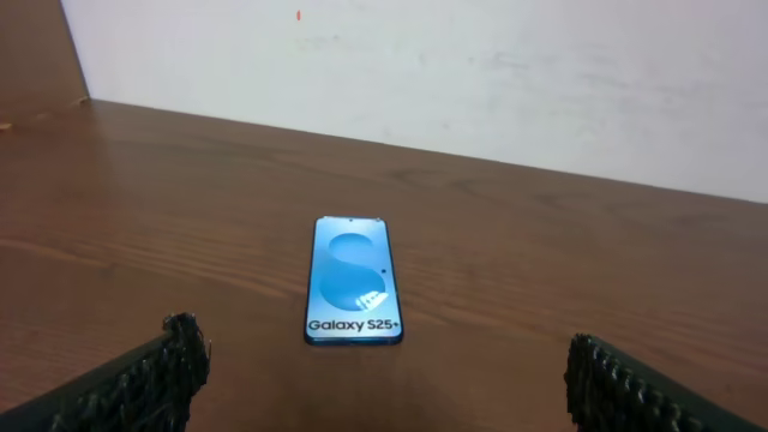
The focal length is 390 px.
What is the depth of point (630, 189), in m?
0.59
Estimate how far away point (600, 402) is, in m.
0.09
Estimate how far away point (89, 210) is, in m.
0.39
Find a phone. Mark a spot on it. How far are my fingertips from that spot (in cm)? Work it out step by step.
Where the fingertips would meet: pixel (382, 354), depth ~ 9.5 cm
Phone: pixel (353, 300), depth ~ 31.5 cm
Ahead = object depth - fingertip depth = 31.5 - 9.5 = 22.0 cm
Right of the fingertips ~ -2.6 cm
Down from the fingertips ~ 3.4 cm
Total distance = sqrt(ahead**2 + right**2 + down**2) = sqrt(22.0**2 + (-2.6)**2 + 3.4**2) = 22.4 cm
